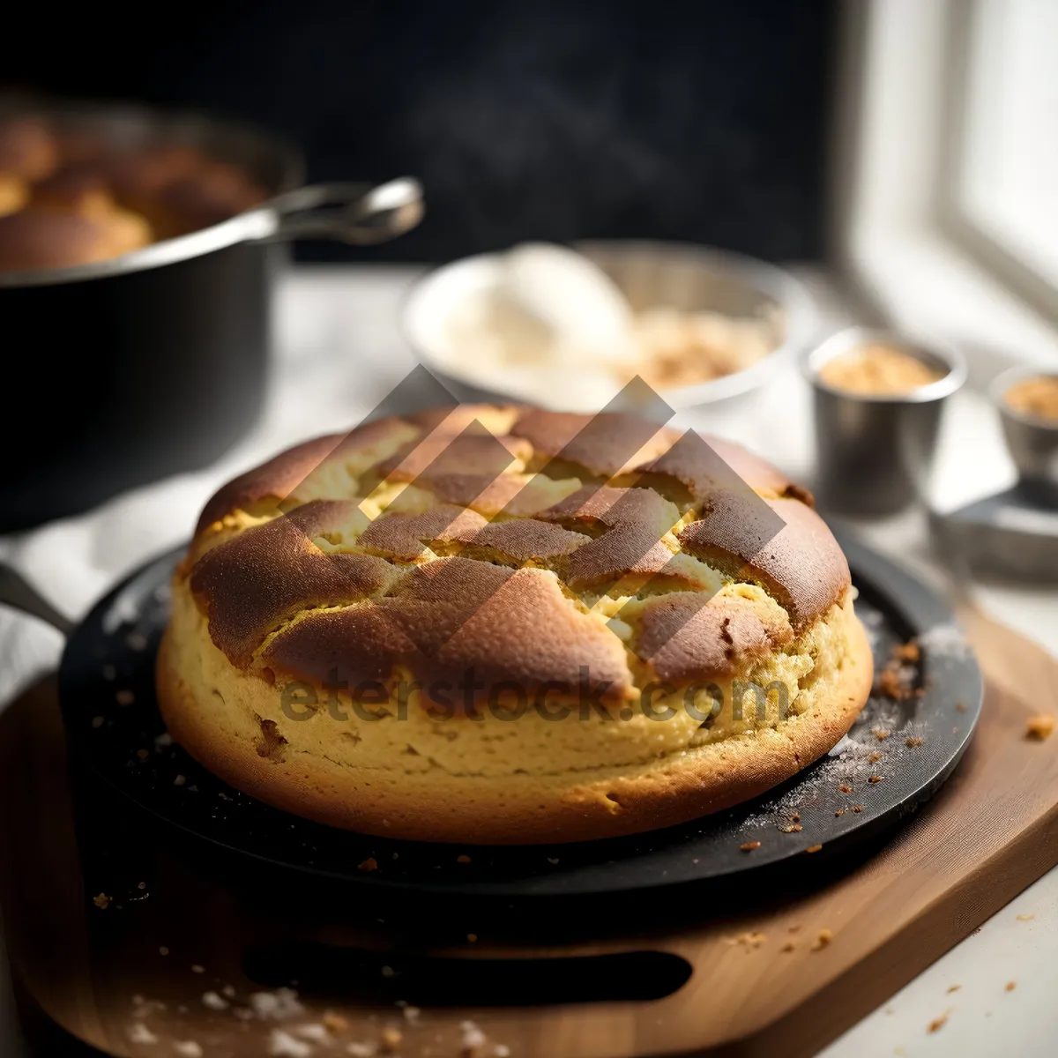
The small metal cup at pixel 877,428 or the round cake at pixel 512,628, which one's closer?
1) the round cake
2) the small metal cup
1)
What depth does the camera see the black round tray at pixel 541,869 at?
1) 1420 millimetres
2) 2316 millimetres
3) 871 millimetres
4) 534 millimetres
4)
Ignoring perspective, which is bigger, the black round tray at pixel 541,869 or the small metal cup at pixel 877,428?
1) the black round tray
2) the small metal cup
1)
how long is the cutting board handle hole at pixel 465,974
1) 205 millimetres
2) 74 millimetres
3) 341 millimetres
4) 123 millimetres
4)
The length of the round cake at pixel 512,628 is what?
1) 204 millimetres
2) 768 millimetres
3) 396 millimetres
1)
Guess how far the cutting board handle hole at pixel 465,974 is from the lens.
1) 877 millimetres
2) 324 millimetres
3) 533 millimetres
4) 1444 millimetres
3)
